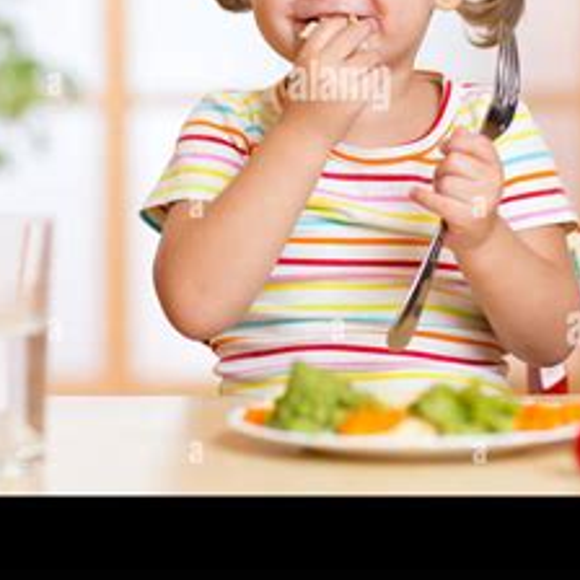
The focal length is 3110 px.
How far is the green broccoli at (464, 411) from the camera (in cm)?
151.7
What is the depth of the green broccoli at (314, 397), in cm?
152.4
